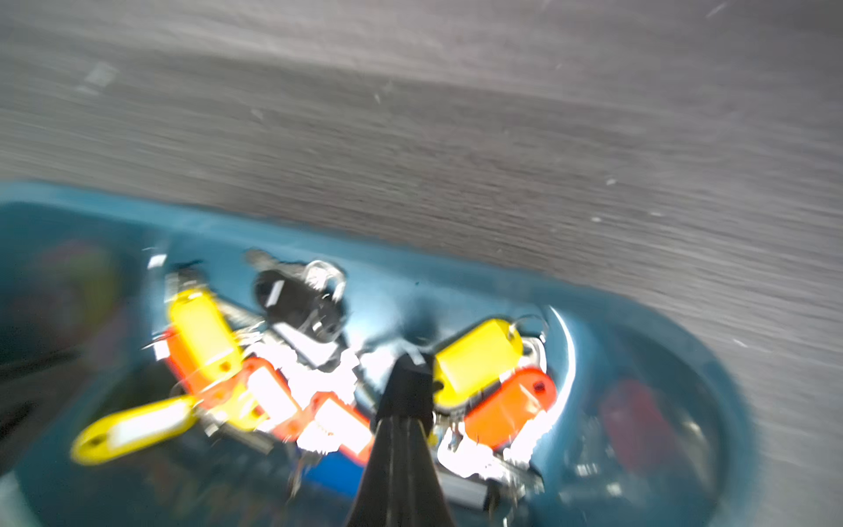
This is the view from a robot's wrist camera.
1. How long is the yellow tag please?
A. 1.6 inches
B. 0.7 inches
A.
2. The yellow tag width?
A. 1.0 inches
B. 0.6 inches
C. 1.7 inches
A.
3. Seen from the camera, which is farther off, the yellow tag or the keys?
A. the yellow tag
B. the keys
B.
